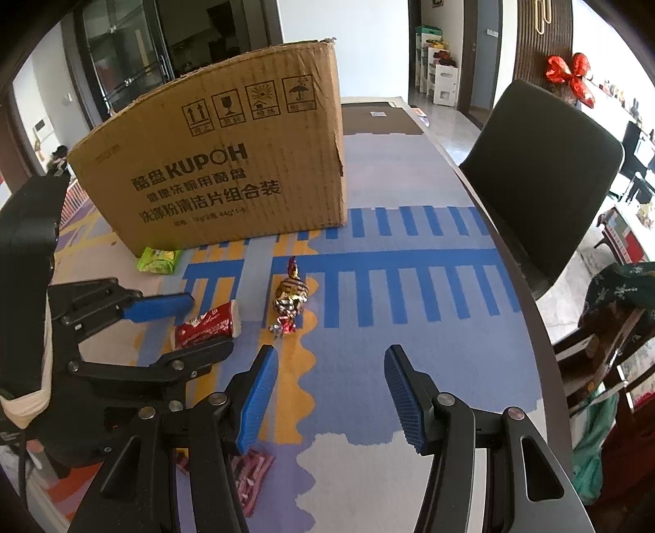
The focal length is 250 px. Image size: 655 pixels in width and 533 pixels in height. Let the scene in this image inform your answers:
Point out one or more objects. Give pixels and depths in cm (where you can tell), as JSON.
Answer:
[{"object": "tall cardboard box", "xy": [229, 172], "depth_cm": 15.3}, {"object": "black chair", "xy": [544, 181]}, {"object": "pink striped packet", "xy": [254, 476], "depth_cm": 10.5}]

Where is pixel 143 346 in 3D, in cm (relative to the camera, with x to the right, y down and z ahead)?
(-15.8, 5.4, 16.4)

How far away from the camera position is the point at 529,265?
434 mm

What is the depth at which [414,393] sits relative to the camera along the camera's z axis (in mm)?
75

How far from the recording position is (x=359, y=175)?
259mm

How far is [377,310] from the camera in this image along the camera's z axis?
0.546 ft

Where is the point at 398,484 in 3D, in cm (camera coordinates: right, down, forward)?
(3.7, 11.2, 10.3)

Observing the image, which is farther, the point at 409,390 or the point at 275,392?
the point at 275,392

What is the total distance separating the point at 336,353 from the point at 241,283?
93mm

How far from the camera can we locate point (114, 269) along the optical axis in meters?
0.221

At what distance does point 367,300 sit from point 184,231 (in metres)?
0.168

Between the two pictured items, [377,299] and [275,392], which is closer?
[275,392]

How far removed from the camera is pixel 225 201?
17.5 centimetres

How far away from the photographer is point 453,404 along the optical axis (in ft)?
0.215

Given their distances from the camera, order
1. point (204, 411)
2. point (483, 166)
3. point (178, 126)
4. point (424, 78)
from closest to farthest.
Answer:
1. point (204, 411)
2. point (178, 126)
3. point (483, 166)
4. point (424, 78)

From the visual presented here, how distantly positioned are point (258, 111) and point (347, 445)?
0.649 ft

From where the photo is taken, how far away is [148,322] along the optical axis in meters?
0.176

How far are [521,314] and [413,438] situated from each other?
14.7cm
